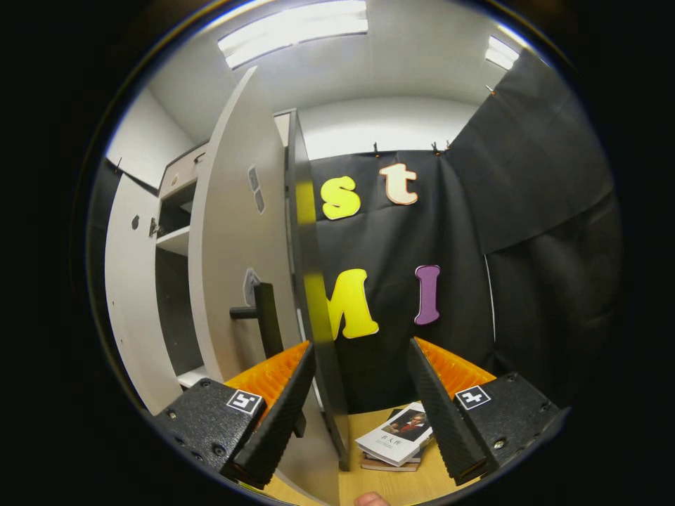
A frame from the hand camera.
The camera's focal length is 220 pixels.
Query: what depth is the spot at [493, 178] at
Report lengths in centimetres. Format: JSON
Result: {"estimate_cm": 69}
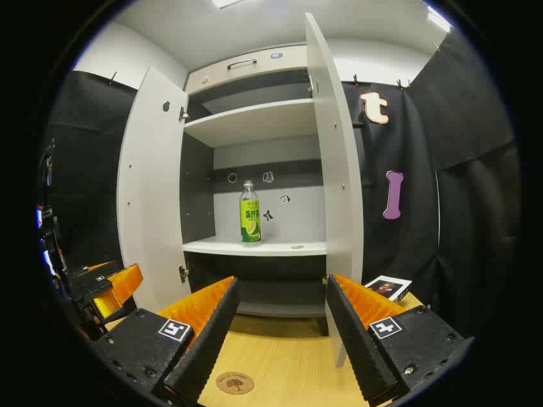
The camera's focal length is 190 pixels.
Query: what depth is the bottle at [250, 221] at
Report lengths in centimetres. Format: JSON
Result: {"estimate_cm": 58}
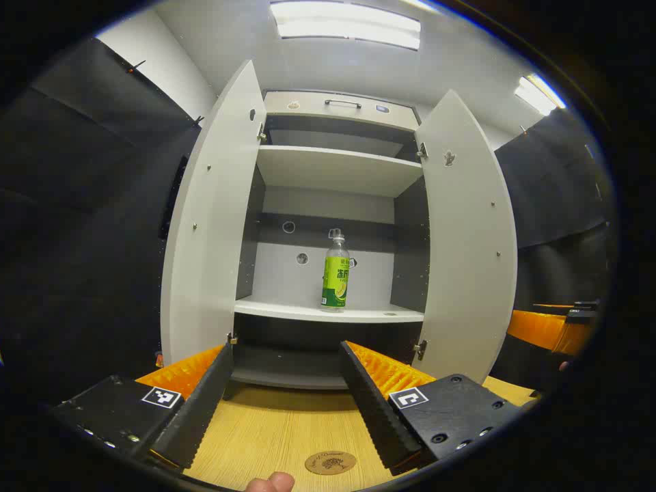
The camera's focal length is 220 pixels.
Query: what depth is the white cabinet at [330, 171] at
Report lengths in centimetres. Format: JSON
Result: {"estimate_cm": 60}
